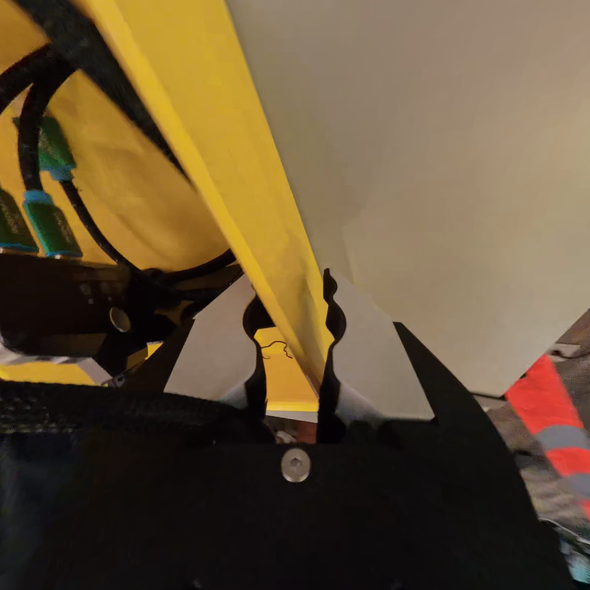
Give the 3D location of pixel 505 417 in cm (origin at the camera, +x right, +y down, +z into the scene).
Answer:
(132.5, 77.1, 155.9)

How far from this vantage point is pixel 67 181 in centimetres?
15.6

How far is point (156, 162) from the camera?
155 mm

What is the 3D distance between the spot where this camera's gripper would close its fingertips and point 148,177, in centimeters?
11.5

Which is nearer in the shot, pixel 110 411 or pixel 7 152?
pixel 110 411

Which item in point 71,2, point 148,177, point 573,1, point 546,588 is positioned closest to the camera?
point 546,588

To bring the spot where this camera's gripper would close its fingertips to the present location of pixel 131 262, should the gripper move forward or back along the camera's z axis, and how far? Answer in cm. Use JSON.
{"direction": "forward", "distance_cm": 3.9}

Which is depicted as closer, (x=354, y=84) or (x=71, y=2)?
(x=71, y=2)

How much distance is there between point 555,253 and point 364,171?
0.420 feet

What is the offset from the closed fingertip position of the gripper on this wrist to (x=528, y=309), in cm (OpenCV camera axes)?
(16.9, 2.5, 2.8)

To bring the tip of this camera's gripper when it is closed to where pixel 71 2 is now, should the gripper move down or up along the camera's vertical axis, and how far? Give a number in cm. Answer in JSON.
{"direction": "up", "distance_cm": 5.4}

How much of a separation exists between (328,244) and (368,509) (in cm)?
15.0

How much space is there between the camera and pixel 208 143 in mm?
70

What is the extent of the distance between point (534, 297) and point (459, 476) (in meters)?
0.184

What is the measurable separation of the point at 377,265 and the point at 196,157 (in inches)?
5.64

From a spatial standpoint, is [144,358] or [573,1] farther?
[144,358]

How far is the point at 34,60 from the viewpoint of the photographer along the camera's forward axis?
0.109 metres

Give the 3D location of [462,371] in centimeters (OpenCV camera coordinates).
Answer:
(16.2, 7.4, 23.9)

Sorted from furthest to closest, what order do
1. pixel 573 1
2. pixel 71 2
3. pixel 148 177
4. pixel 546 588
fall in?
pixel 148 177 → pixel 573 1 → pixel 71 2 → pixel 546 588

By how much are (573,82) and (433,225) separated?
0.245 ft

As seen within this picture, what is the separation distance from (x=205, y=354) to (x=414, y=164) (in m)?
0.140

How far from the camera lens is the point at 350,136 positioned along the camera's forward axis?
13.0cm

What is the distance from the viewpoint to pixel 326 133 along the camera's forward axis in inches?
5.16

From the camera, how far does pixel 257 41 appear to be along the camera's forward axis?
0.112m

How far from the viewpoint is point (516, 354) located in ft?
0.695

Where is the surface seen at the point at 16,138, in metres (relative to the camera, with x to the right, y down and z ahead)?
(-0.179, -0.101, 0.159)

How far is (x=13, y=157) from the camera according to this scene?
166 millimetres
